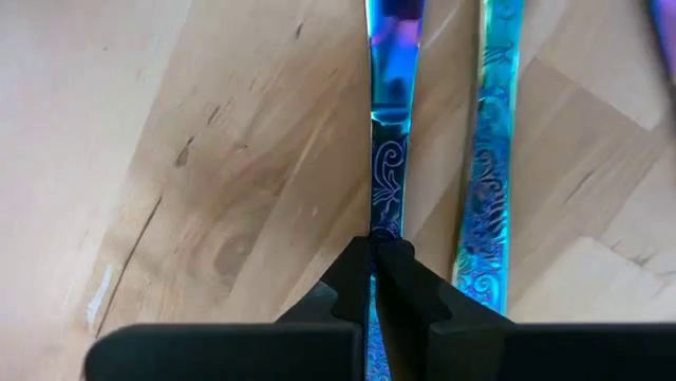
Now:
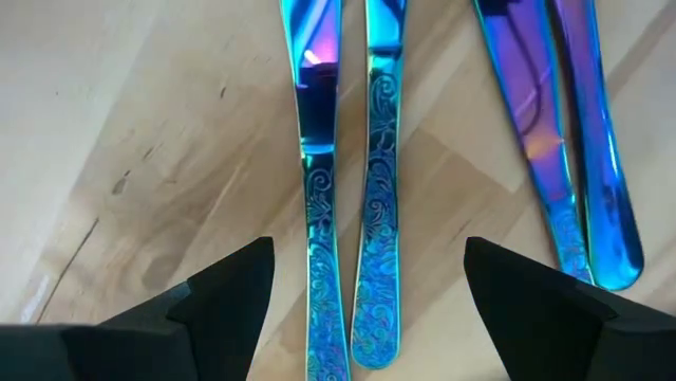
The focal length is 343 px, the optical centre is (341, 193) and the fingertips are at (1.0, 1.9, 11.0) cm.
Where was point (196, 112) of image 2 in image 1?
[269, 58]
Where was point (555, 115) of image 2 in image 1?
out of view
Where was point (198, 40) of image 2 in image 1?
out of view
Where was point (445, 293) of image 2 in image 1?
[561, 258]
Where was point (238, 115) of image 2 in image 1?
[318, 57]
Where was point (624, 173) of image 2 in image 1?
out of view
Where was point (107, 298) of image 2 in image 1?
[177, 288]
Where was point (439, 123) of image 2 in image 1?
[562, 50]
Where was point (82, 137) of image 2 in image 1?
[138, 99]
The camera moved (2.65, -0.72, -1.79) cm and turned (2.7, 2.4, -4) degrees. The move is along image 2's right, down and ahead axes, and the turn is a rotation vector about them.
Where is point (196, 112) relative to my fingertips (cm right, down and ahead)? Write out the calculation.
Same point in image 1: (269, 58)
Lens distortion: small
Without the rotation = (269, 58) rotated by (-2.7, -2.4, 4) degrees = (264, 70)
Shift in x = 264 − 196 = 68 px
Pixels from centre = 264 − 341 = -77 px
Depth = (focal length × move right − pixels from centre × move ahead) ÷ shift = (343 × 2.65 − (-77) × (-1.79)) ÷ 68 = (908.95 − 137.83) ÷ 68 = 771.12 ÷ 68 = 11.3 cm
Right of the camera = (x − centre x) × depth ÷ focal length = (196 − 341) × 11.3 ÷ 343 = -4.8 cm
Down from the camera = (y − centre y) × depth ÷ focal length = (112 − 193) × 11.3 ÷ 343 = -2.7 cm
Offset = (right, down, depth) − fingertips = (-4.8, -2.7, 11.3) − (1.0, 1.9, 11.0) = (-5.8, -4.6, 0.3) cm
Is that point where the fingertips would close? no
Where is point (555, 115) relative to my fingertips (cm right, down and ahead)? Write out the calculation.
Same point in image 1: out of view, so can't triangulate
Depth by eye ≈ 11.5 cm
Right of the camera = (x − centre x) × depth ÷ focal length = (555 − 341) × 11.5 ÷ 343 = 7.2 cm
Down from the camera = (y − centre y) × depth ÷ focal length = (115 − 193) × 11.5 ÷ 343 = -2.6 cm
Offset = (right, down, depth) − fingertips = (7.2, -2.6, 11.5) − (1.0, 1.9, 11.0) = (6.2, -4.5, 0.5) cm
Is that point where the fingertips would close? no
